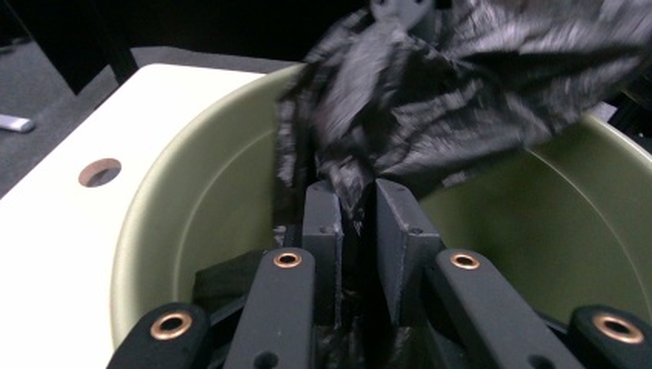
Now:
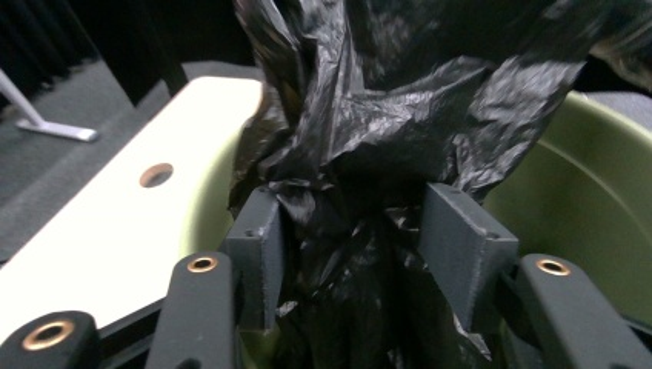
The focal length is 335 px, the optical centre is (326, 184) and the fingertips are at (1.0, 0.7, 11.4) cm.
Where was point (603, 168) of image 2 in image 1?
[577, 171]
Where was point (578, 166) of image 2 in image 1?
[554, 169]
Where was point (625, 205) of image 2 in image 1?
[595, 206]
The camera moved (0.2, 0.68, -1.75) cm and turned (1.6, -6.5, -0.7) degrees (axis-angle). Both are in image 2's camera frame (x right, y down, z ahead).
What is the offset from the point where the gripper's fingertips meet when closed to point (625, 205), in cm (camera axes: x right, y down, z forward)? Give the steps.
Match in image 1: (595, 206)
Lens distortion: small
Corrected for the turn = (595, 206) rotated by (-1.6, 6.5, 0.7) degrees = (665, 222)
Shift in x = 665 − 625 = 40 px
Pixels from centre = 665 − 326 = 339 px
Depth = (focal length × move right − pixels from centre × move ahead) / shift = (335 × 0.2 − 339 × (-1.75)) / 40 = (67 − (-593.25)) / 40 = 660.25 / 40 = 16.5 cm
Right of the camera ≈ 14.9 cm
Down from the camera ≈ 1.0 cm
From the fingertips = (right, down, depth) − fingertips = (14.9, 1.0, 16.5) − (1.0, 0.7, 11.4) = (13.9, 0.3, 5.1) cm
Between the fingers? no
